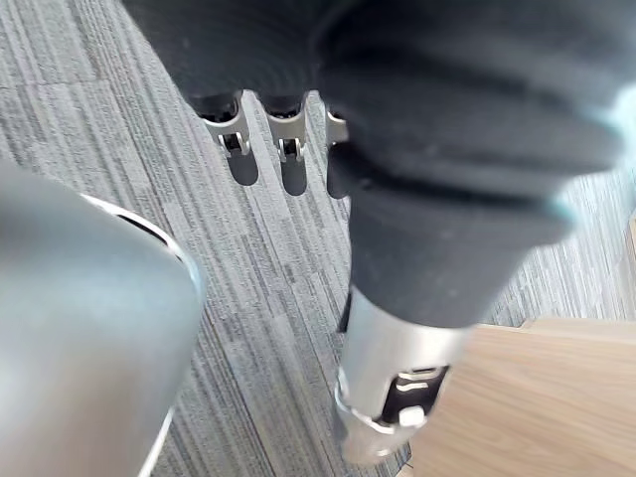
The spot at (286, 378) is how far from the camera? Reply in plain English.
Close to 64.7 cm.
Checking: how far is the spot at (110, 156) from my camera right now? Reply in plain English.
Estimated at 49.6 cm.
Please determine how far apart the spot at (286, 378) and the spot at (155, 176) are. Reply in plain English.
Best guess: 47.2 cm.
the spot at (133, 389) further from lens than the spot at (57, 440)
Yes.
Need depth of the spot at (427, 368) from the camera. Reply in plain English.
It's roughly 8.2 cm from the lens.
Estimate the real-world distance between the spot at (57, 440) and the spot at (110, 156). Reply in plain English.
Around 53.0 cm, point to point.
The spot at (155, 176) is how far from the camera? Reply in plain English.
Roughly 53.3 cm from the viewpoint.
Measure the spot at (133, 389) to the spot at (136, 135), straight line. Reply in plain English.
Roughly 54.1 cm.
